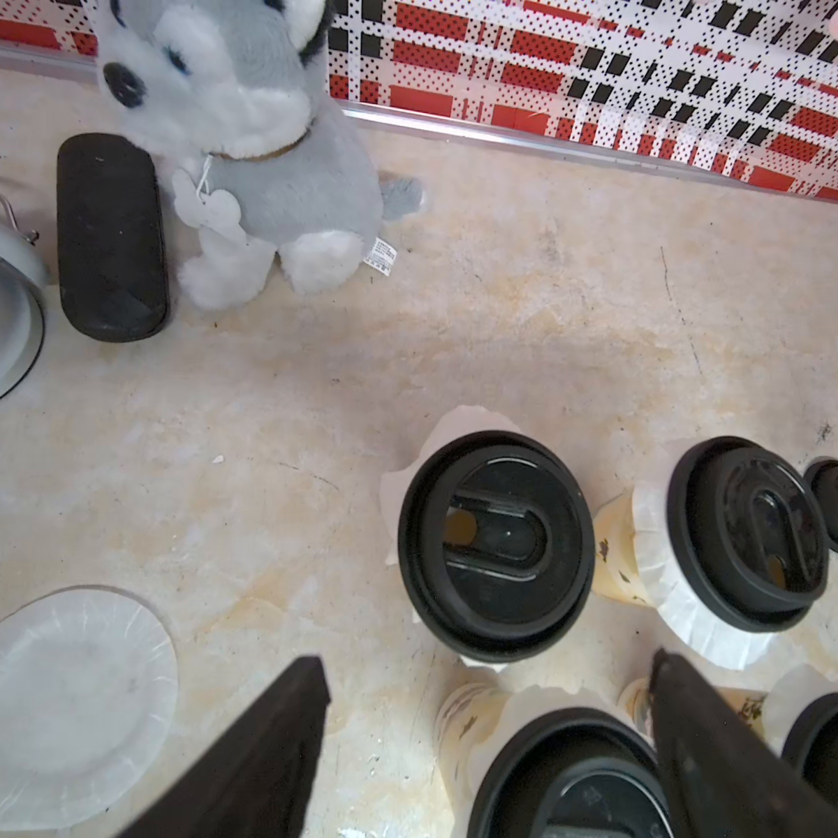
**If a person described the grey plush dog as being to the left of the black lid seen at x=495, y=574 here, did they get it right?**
yes

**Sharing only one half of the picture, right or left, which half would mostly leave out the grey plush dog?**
right

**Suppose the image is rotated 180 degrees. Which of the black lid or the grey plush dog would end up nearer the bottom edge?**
the grey plush dog

